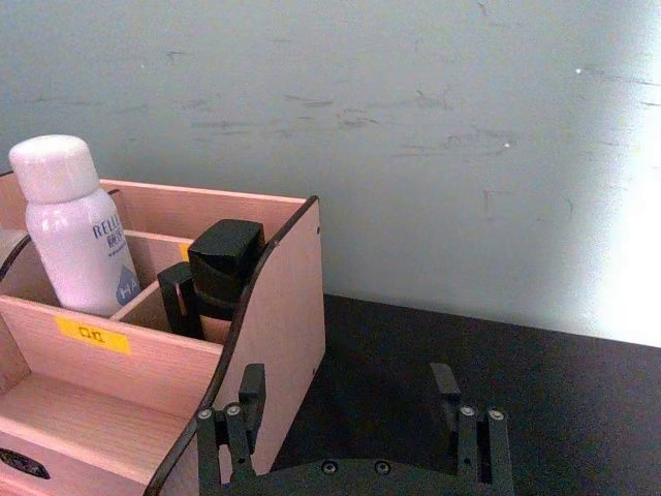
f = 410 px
<question>Compute the depth of the point at <332, 119> in camera coordinates.</question>
<answer>The distance from the camera to the point at <332, 119> comes out to 13.2in.</answer>
<question>In this image, which is closer: the point at <313, 448> or the point at <48, 75>?</question>
<answer>In this photo, of the point at <313, 448> and the point at <48, 75>, the one closer to the camera is the point at <313, 448>.</answer>
<question>Tell me if the point at <412, 316> is nearer to the camera than 7in.</question>
<answer>No.</answer>
<question>Verify: the point at <494, 71> has smaller depth from the camera than the point at <109, 313>.</question>
<answer>No.</answer>
<question>I'm checking: the point at <402, 52> further than 30in from the camera?</question>
<answer>No.</answer>
